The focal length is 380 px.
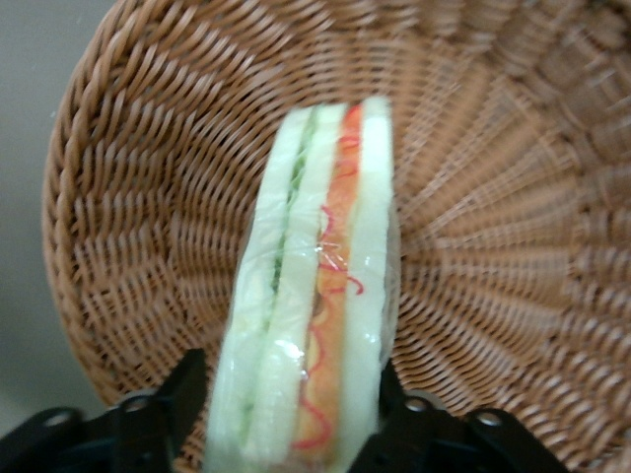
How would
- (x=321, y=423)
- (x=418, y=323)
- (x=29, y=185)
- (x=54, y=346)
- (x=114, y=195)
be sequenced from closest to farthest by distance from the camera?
(x=321, y=423) → (x=114, y=195) → (x=418, y=323) → (x=29, y=185) → (x=54, y=346)

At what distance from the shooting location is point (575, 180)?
17.9cm

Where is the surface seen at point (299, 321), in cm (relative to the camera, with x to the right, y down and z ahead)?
(-0.6, 2.4, 11.5)

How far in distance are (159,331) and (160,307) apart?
0.01 metres

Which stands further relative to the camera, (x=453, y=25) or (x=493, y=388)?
(x=493, y=388)

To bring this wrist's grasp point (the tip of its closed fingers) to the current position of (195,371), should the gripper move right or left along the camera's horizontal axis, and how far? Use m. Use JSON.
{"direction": "left", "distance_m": 0.034}

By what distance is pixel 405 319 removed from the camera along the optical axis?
20.5 centimetres

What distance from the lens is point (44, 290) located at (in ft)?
0.81

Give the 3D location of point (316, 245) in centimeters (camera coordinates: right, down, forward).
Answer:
(0.0, 0.1, 12.6)

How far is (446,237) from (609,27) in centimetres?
10.1

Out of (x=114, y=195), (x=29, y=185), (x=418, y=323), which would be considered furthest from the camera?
(x=29, y=185)

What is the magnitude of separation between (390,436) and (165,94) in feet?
0.54

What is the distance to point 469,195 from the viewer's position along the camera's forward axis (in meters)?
0.19

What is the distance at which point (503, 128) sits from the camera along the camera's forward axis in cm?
17.8

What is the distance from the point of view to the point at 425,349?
20.8 cm

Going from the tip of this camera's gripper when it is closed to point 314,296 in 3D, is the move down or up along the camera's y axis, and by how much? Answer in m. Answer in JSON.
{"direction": "up", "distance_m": 0.036}

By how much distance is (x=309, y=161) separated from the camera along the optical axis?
0.481ft

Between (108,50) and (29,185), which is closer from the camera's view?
(108,50)

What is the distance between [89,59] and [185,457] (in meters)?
0.19

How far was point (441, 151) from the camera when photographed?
183 mm

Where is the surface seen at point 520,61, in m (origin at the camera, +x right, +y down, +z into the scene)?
(0.087, -0.077, 0.163)

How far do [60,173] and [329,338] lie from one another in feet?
0.47

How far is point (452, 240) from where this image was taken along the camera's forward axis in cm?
19.2

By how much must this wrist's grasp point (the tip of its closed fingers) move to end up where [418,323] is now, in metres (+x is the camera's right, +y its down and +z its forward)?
(0.066, -0.008, 0.042)

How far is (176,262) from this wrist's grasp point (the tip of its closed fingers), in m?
0.09

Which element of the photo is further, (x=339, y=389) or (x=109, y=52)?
(x=109, y=52)

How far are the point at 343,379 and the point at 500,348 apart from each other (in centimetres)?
13.2
